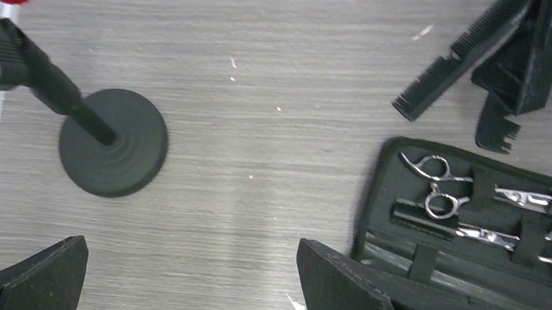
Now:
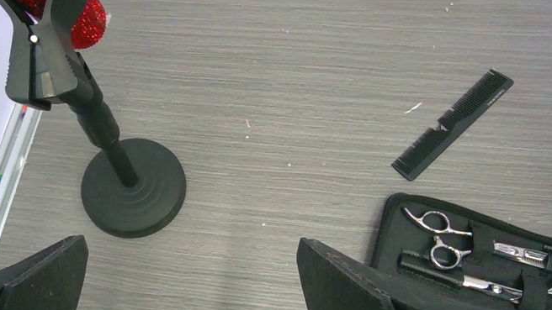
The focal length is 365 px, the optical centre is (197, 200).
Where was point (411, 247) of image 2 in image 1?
[405, 195]
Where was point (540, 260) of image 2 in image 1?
[543, 205]
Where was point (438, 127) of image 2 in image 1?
[450, 55]
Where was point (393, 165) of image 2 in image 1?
[394, 104]
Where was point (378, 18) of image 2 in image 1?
out of view
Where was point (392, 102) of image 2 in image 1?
[398, 27]
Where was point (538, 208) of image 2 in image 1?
[551, 146]
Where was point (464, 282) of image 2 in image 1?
[459, 231]
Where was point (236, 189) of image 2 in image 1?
[221, 140]
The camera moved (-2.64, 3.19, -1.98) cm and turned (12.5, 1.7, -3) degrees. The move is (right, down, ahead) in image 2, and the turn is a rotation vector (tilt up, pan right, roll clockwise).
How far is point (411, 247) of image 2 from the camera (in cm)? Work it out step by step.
Match in image 1: (405, 195)
Lens distortion: small
With the camera's turn undone = (405, 195) rotated by (-12.5, -1.7, 3) degrees = (394, 286)
Disparity in y = 286 - 247 = 39 px
Pixels from centre = 286 - 200 = 86 px
Depth = (focal length × move down - pixels from centre × move ahead) / disparity = (365 × 3.19 - 86 × (-1.98)) / 39 = (1164.35 - (-170.28)) / 39 = 1334.63 / 39 = 34.2 cm
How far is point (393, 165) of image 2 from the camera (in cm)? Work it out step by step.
Match in image 1: (394, 104)
Lens distortion: small
With the camera's turn undone = (394, 104) rotated by (-12.5, -1.7, 3) degrees = (377, 196)
Disparity in y = 196 - 165 = 31 px
Pixels from centre = 196 - 200 = -4 px
Depth = (focal length × move down - pixels from centre × move ahead) / disparity = (365 × 3.19 - (-4) × (-1.98)) / 31 = (1164.35 - 7.92) / 31 = 1156.43 / 31 = 37.3 cm
